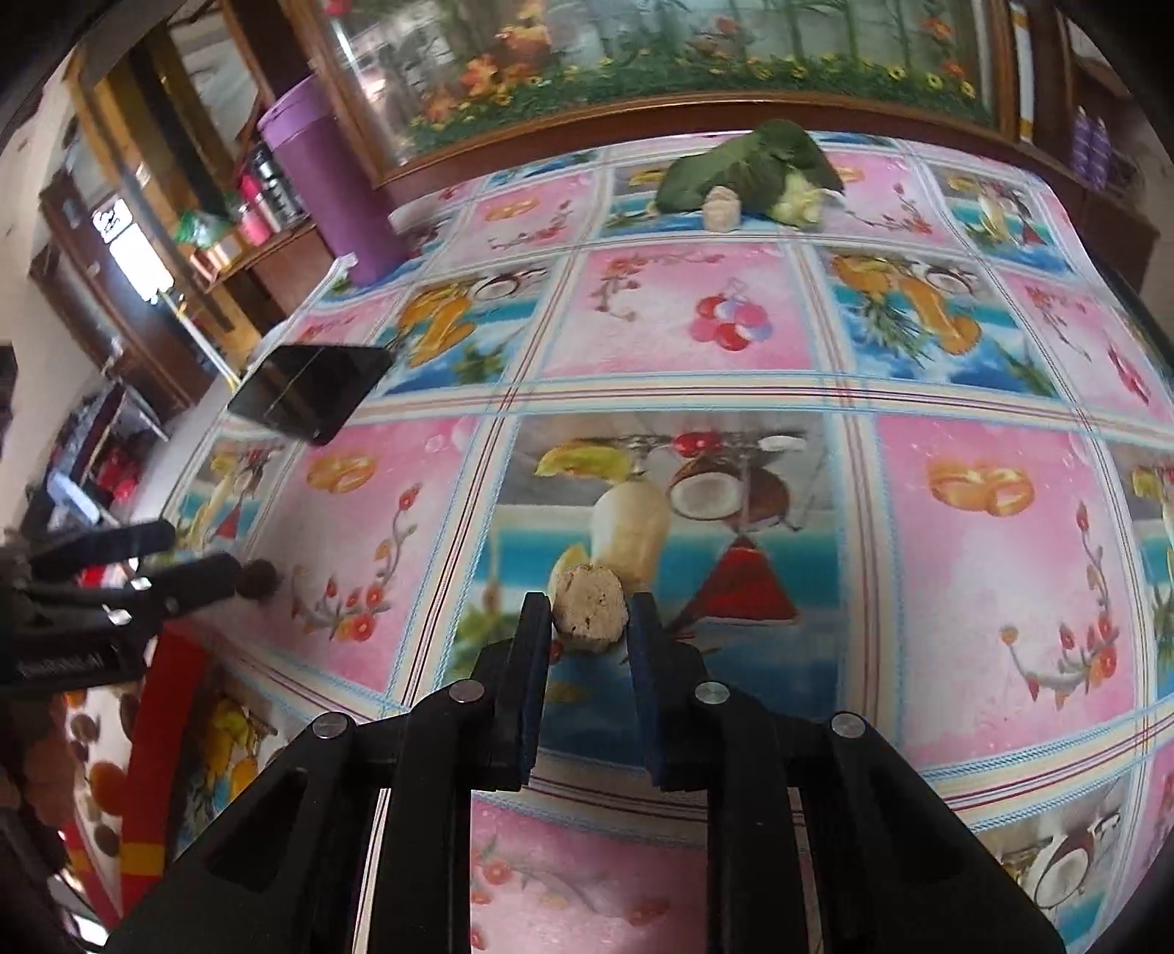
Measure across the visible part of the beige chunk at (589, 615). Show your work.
Actual span ≈ 2.5 cm
Edges: (586, 651), (594, 566)
Span in pixels = √((594 - 586)² + (651 - 566)²) = 85 px
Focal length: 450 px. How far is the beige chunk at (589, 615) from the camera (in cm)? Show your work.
Distance from the camera = focal length · actual span / span in pixels = 450 · 2.5 / 85 = 13.2 cm
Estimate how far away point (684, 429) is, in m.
0.17
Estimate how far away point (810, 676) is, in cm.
10.9
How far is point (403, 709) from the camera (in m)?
0.13
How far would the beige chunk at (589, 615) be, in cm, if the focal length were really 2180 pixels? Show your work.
Distance from the camera = focal length · actual span / span in pixels = 2180 · 2.5 / 85 = 64.1 cm
